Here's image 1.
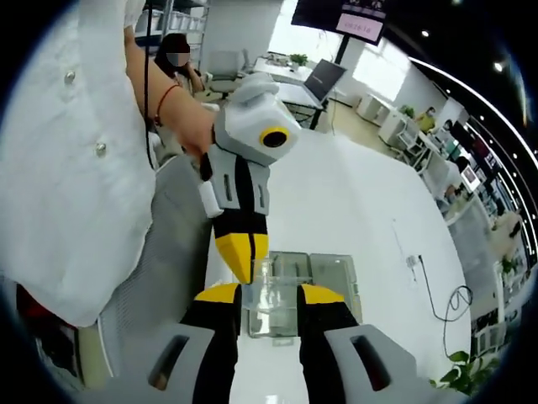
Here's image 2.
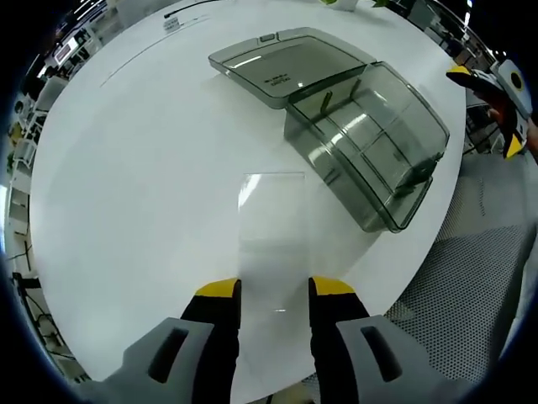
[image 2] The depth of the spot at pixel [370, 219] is 11.3cm.
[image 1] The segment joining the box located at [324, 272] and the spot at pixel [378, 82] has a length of 564.8cm.
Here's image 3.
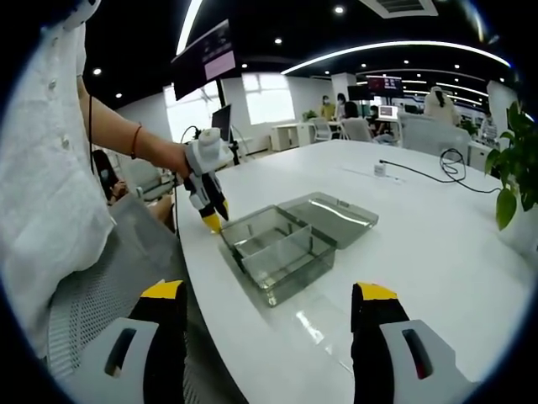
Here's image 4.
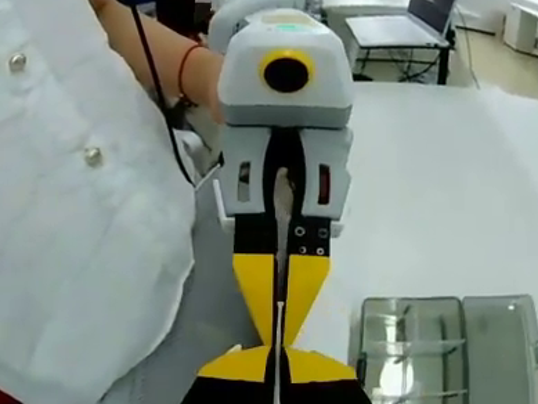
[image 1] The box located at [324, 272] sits 34.3cm from the camera.
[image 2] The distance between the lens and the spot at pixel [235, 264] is 12.8cm.
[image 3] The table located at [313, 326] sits 16.4cm from the camera.
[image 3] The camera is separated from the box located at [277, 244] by 23.4cm.
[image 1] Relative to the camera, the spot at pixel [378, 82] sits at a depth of 342.4cm.
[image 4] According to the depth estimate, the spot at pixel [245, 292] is 13.6cm from the camera.
